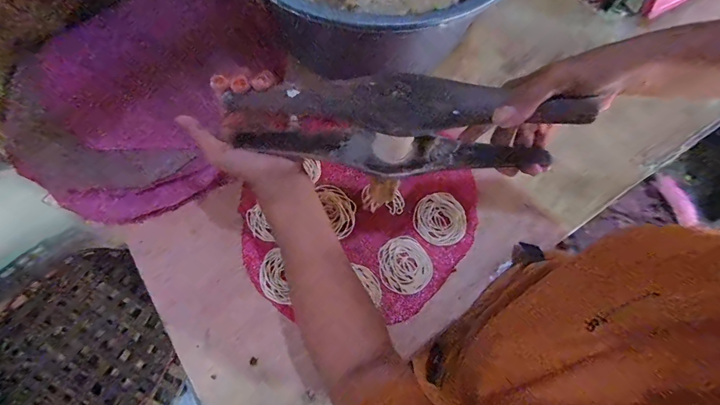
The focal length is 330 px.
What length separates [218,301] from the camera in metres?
0.430

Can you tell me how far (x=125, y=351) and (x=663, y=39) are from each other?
3.322 feet

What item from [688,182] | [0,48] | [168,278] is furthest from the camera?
[688,182]

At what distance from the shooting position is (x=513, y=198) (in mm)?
515

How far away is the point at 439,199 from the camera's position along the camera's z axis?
49.8cm

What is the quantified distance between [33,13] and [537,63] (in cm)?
83.1

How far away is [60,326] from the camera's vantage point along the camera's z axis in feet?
2.370

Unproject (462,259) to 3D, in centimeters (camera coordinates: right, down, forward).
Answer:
(14.4, 8.0, 47.8)

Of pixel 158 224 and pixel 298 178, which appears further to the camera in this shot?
pixel 158 224

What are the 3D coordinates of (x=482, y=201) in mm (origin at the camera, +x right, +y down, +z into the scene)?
(183, -2, 509)

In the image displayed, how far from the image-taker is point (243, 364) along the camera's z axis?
1.354ft

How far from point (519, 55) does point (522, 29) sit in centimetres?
4.8

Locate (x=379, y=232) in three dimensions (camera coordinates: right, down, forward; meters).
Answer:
(0.027, 0.043, 0.478)

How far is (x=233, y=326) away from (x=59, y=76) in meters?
0.554

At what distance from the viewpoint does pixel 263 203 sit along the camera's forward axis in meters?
0.354

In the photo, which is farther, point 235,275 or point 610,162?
point 610,162

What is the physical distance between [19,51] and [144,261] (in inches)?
16.98

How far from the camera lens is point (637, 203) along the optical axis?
1030 mm

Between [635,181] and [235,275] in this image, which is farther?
[635,181]

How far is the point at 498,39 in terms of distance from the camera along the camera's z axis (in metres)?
0.587

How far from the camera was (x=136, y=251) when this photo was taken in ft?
1.430

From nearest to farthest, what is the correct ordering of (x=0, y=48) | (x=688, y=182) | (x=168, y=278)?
(x=168, y=278) < (x=0, y=48) < (x=688, y=182)

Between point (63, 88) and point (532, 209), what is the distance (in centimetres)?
82.8
